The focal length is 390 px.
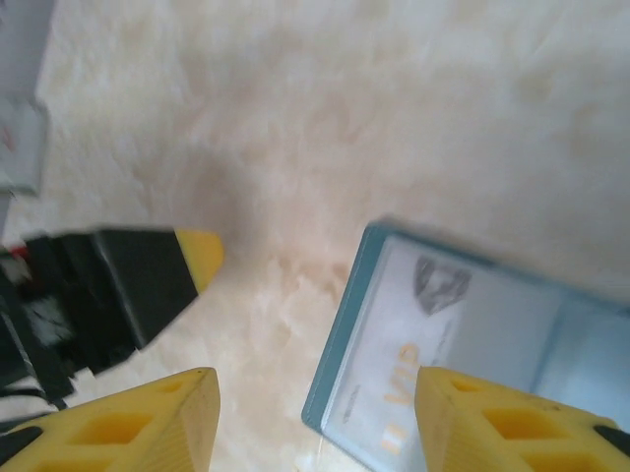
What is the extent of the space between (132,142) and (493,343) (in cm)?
31.7

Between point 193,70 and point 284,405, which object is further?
point 193,70

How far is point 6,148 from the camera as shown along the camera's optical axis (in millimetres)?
166

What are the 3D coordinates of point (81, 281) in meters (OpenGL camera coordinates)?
(-0.103, -0.018, -0.170)

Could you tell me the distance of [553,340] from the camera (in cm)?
14.0

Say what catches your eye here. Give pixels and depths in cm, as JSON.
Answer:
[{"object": "pale grey card", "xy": [413, 343], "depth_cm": 16.4}]

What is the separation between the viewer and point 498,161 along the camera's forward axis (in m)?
0.159

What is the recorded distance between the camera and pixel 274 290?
0.220 meters

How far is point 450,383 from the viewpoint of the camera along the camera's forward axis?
0.260 ft

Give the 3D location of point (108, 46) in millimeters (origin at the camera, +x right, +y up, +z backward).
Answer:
(-206, 193, -382)

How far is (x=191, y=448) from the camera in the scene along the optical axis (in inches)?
3.02

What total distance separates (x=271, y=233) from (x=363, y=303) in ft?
0.249

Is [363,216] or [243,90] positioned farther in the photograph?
[243,90]

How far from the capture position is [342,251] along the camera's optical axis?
19.8 centimetres

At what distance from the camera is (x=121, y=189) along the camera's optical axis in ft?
1.093

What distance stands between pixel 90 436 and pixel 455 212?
149 mm

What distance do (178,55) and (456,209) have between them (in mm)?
259
